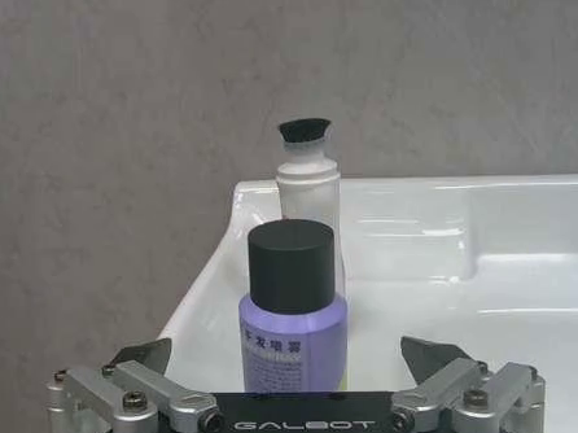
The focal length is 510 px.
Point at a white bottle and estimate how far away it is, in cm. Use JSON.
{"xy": [307, 180], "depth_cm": 29.6}
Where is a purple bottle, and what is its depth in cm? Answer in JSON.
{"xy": [292, 316], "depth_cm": 18.6}
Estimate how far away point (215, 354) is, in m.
0.28
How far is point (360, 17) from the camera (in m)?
0.43
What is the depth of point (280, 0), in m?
0.43
